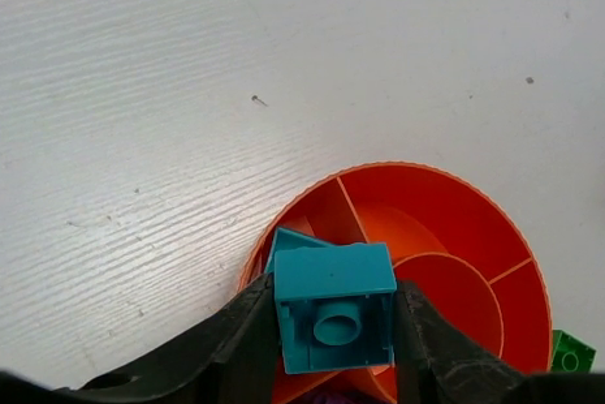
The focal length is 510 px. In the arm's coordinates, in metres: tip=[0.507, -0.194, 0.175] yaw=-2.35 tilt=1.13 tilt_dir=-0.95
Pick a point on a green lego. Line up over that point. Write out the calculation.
Green lego: at (575, 356)
Going straight down, the gripper lands at: (337, 287)
Error right in the picture ~ 0.206 m
Error up in the picture ~ -0.025 m
Picture right, in the arm's axes = (cos(yaw), sin(yaw)) = (cos(-2.35), sin(-2.35)) = (-0.703, -0.711)
Picture up, in the arm's axes = (-sin(yaw), cos(yaw)) = (0.711, -0.703)
Move = error right * picture right + error up * picture up = 0.206 * (-0.703, -0.711) + (-0.025) * (0.711, -0.703) = (-0.163, -0.129) m
Target = tip + move = (0.507, -0.194) + (-0.163, -0.129) = (0.344, -0.323) m
Length of the move = sqrt((-0.163)**2 + (-0.129)**2) = 0.208 m
Lined up before moving (within 0.02 m)? 0.208 >= 0.02, so no
